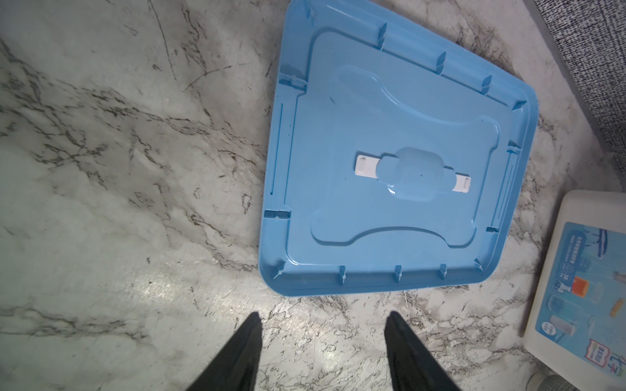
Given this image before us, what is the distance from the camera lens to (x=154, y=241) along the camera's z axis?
0.171 metres

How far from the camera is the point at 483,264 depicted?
0.316 meters

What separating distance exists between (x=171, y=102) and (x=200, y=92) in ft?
0.071

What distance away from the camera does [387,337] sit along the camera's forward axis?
91mm

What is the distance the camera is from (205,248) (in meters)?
0.185

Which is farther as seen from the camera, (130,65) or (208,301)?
(208,301)

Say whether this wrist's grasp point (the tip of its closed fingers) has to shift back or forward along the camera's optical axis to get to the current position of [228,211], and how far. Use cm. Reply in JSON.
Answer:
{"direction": "forward", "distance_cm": 9.2}

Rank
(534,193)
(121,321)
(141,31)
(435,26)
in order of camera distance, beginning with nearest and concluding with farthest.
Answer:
1. (141,31)
2. (121,321)
3. (435,26)
4. (534,193)

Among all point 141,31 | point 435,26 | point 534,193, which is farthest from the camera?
point 534,193

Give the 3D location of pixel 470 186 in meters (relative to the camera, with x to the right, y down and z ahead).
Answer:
(0.188, -0.017, 0.279)

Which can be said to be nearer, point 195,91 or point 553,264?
point 195,91

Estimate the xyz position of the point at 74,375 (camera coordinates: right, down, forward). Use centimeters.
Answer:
(-19.2, 12.6, 17.0)

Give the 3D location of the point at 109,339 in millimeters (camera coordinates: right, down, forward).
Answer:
(-169, 103, 173)

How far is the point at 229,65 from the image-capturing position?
16.6 cm

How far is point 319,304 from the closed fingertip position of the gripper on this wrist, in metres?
0.155

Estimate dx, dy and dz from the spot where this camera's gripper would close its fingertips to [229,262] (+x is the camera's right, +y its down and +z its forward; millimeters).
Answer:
(-82, 0, 100)

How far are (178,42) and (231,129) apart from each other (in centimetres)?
6.2

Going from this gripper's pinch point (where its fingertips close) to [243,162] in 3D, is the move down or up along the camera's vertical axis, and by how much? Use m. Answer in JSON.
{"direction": "up", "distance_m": 0.081}

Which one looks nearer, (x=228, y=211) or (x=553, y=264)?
(x=228, y=211)

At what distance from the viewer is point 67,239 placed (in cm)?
15.3

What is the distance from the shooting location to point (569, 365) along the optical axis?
33.5 centimetres

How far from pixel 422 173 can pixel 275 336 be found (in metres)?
0.230

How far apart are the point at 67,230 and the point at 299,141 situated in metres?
0.176

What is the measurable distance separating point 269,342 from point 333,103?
9.07 inches

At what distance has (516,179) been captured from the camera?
308 millimetres

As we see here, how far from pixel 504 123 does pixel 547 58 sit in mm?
116

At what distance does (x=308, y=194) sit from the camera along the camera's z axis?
0.204 meters
